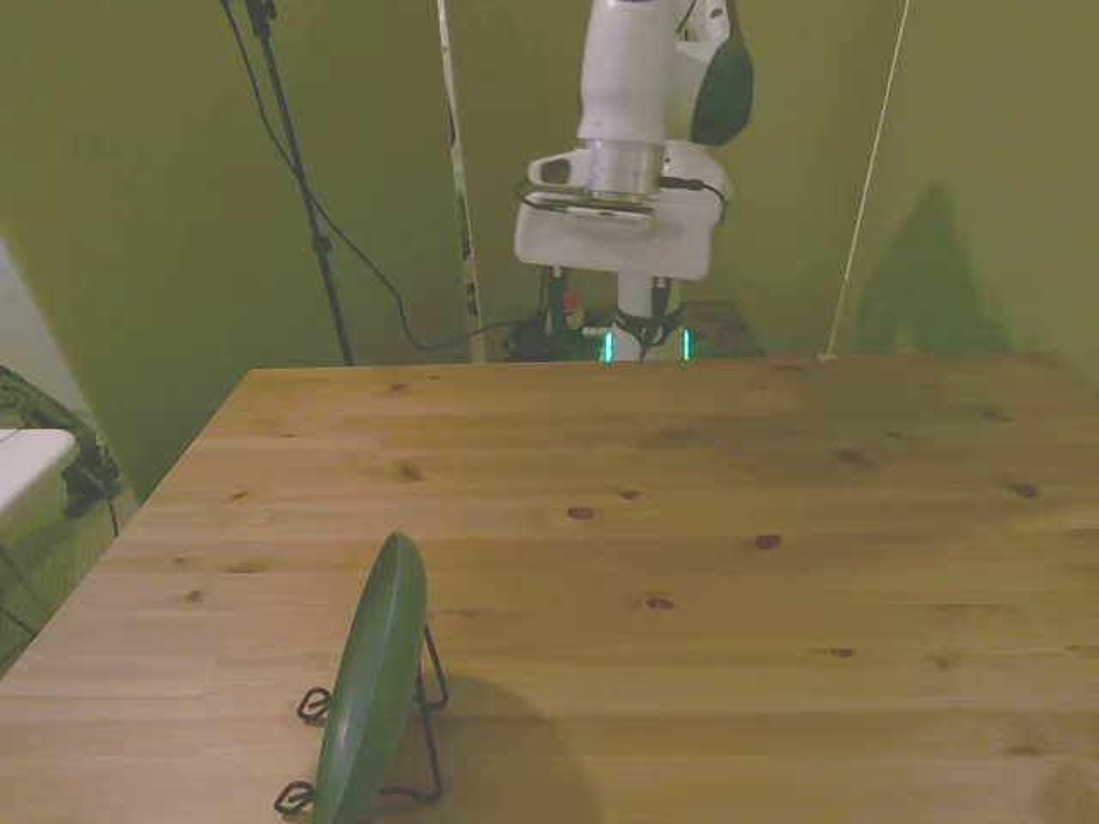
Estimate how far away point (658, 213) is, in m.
0.650
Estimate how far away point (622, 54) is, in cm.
58.4
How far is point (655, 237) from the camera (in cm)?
65.9
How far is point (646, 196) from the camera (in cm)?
64.9
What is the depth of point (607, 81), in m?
0.596
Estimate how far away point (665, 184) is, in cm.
65.1
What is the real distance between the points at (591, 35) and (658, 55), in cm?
6.4
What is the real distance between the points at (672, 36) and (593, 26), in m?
0.071
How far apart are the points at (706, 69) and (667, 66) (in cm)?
8.1
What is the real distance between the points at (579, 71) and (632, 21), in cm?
9.4
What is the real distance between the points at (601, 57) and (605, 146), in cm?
7.4
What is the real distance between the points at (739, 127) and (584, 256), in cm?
20.9
